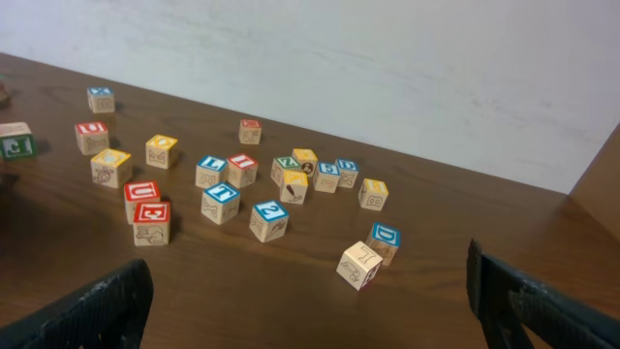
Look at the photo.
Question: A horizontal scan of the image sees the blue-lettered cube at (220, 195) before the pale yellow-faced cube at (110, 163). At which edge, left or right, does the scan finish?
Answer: Left.

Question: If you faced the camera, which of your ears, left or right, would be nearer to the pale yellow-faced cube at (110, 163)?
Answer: Right.

